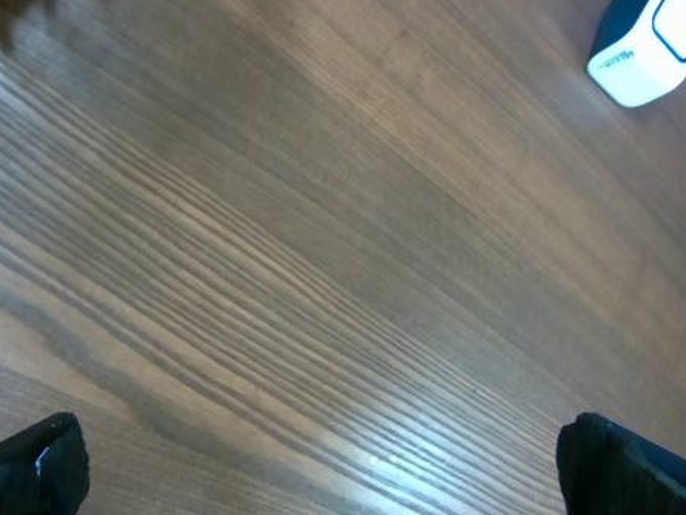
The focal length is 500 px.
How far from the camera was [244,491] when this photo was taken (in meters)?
0.327

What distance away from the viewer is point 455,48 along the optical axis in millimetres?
457

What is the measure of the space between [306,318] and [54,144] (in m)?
0.195

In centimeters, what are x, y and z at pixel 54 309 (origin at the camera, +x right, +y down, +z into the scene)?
(-16.8, 3.0, 28.6)

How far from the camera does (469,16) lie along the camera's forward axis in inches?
18.49

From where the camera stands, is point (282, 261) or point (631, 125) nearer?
point (282, 261)

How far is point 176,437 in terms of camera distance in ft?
1.019

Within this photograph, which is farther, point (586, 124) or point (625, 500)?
point (586, 124)

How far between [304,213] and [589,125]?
0.355 m

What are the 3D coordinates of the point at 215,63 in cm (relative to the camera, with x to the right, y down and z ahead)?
(-8.9, -13.5, 34.6)

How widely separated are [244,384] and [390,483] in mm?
143

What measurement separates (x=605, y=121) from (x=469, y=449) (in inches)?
15.08

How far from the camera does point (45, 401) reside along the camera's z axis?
279 mm

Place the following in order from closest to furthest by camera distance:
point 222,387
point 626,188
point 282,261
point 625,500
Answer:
point 625,500, point 222,387, point 282,261, point 626,188

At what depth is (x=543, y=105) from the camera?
507mm

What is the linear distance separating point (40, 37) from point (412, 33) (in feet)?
0.937

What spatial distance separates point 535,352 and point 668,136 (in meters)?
0.346

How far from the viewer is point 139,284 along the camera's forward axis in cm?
30.9

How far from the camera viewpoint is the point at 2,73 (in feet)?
0.931

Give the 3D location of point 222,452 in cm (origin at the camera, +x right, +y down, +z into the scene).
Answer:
(-7.9, 12.8, 32.3)

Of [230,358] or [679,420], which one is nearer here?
[230,358]

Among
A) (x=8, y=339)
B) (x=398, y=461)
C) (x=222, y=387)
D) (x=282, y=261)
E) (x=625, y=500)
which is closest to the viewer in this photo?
(x=625, y=500)

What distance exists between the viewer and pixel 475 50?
470 mm
